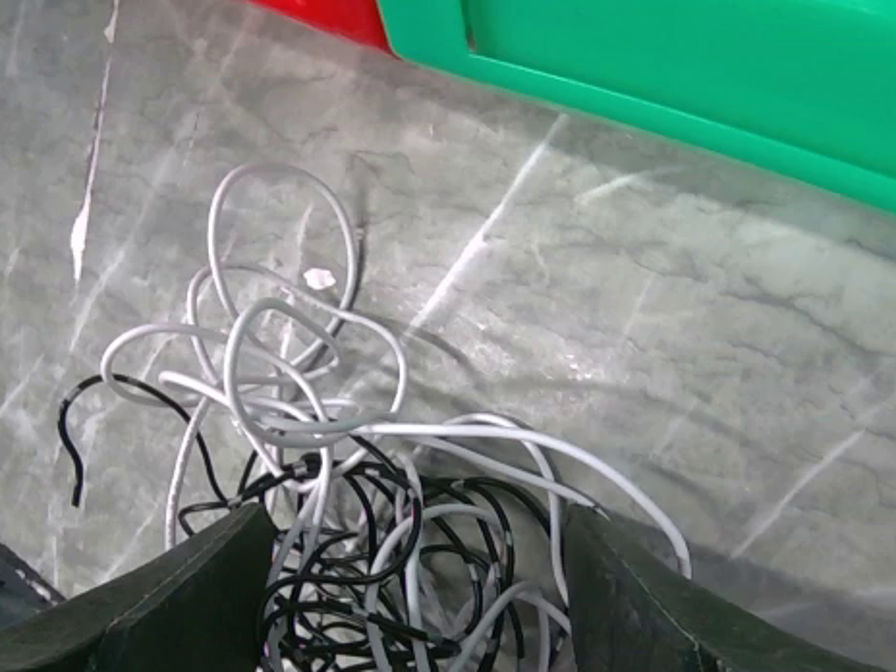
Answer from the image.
**Should someone behind the camera, looking the same way, grab the green plastic bin located at (883, 85) with their left or right hand to avoid reaching across their body?**
right

**If I flick the green plastic bin located at (883, 85) sideways toward whichever left-or-right border of the image is closest, does it go left or right?**
right

